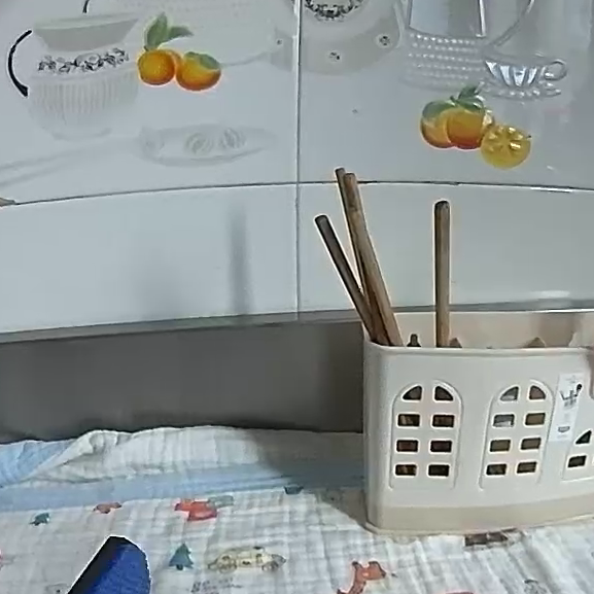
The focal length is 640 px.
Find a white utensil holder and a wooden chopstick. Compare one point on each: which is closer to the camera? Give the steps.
White utensil holder: pixel (491, 434), depth ≈ 41.1 cm
Wooden chopstick: pixel (382, 310), depth ≈ 36.7 cm
Depths: 36.7 < 41.1
Closer: wooden chopstick
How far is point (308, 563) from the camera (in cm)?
40.5
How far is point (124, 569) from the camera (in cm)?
10.3
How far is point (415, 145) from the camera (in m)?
0.496
